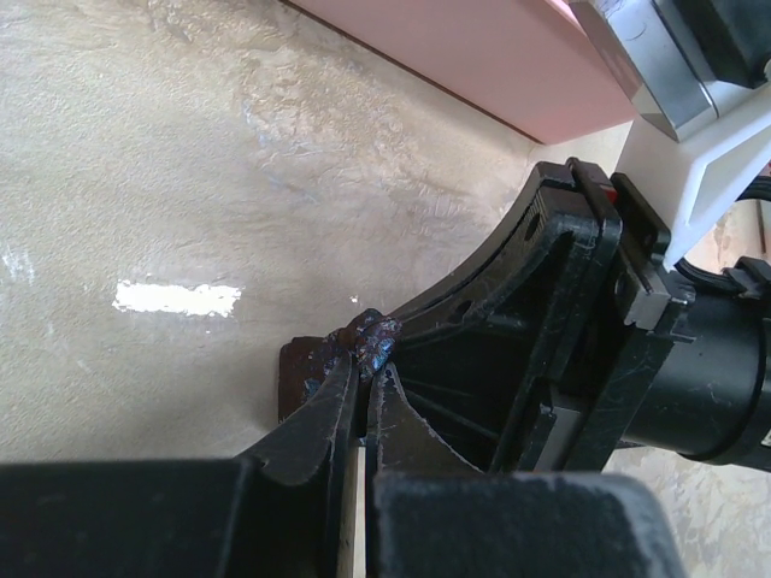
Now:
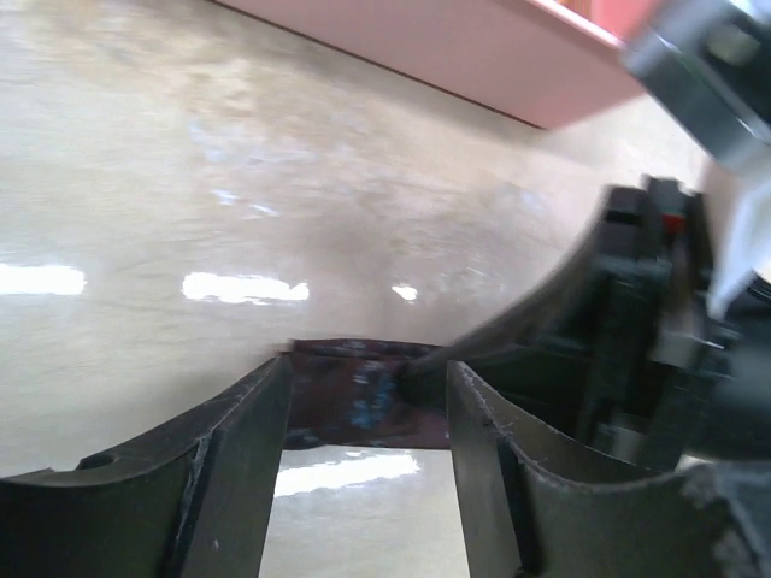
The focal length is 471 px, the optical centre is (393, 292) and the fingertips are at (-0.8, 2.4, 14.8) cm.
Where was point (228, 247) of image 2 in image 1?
[275, 231]
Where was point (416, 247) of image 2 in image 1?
[439, 243]
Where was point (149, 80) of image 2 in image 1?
[205, 59]
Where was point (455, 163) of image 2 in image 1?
[471, 167]
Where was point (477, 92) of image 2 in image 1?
[490, 102]
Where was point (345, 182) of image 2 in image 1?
[379, 176]
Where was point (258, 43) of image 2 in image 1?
[303, 36]
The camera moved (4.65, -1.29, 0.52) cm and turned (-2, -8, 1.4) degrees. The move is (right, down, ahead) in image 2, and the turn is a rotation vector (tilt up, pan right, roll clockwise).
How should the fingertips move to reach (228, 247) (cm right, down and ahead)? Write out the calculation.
Match in image 1: (275, 231)
Lens distortion: small
Without the rotation = (275, 231) rotated by (2, 8, -1.4) degrees = (341, 218)
Shift in x = 341 - 228 = 113 px
Pixels from centre = 341 - 393 = -52 px
Depth = (focal length · move right - pixels from centre · move ahead) / shift = (471 · 4.65 - (-52) · 0.52) / 113 = (2190.15 - (-27.04)) / 113 = 2217.19 / 113 = 19.6 cm
Right of the camera = (x - centre x) · depth / focal length = (228 - 393) · 19.6 / 471 = -6.9 cm
Down from the camera = (y - centre y) · depth / focal length = (247 - 292) · 19.6 / 471 = -1.9 cm
From the fingertips = (right, down, depth) - fingertips = (-6.9, -1.9, 19.6) - (-0.8, 2.4, 14.8) = (-6.1, -4.3, 4.8) cm
Would closing now pinch that exact spot? no
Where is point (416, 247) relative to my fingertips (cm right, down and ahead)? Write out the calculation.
Match in image 1: (439, 243)
Lens distortion: small
Without the rotation = (439, 243) rotated by (2, 8, -1.4) degrees = (506, 223)
Shift in x = 506 - 416 = 90 px
Pixels from centre = 506 - 393 = 113 px
Depth = (focal length · move right - pixels from centre · move ahead) / shift = (471 · 4.65 - 113 · 0.52) / 90 = (2190.15 - 58.76) / 90 = 2131.39 / 90 = 23.7 cm
Right of the camera = (x - centre x) · depth / focal length = (416 - 393) · 23.7 / 471 = 1.2 cm
Down from the camera = (y - centre y) · depth / focal length = (247 - 292) · 23.7 / 471 = -2.3 cm
From the fingertips = (right, down, depth) - fingertips = (1.2, -2.3, 23.7) - (-0.8, 2.4, 14.8) = (2.0, -4.7, 8.9) cm
Would closing now pinch that exact spot? no
